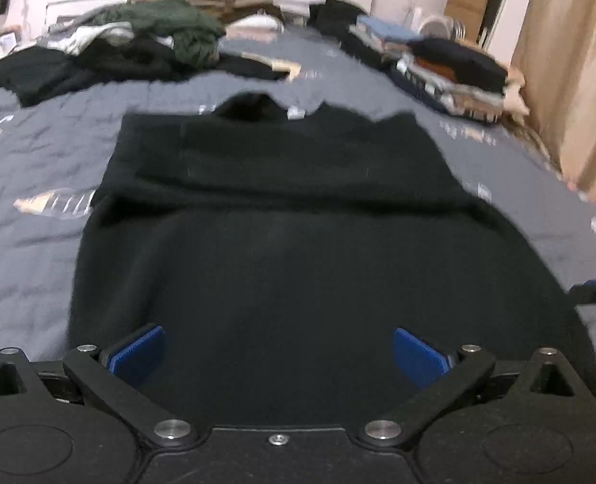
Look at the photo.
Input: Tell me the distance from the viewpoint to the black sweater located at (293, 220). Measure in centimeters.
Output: 36.9 centimeters
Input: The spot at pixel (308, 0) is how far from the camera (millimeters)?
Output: 1523 millimeters
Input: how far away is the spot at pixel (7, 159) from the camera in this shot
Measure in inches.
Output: 14.6 inches
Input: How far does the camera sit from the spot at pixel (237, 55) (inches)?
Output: 34.6 inches
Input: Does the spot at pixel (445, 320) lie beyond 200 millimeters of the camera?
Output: Yes
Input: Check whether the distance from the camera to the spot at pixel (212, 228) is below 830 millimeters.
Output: Yes
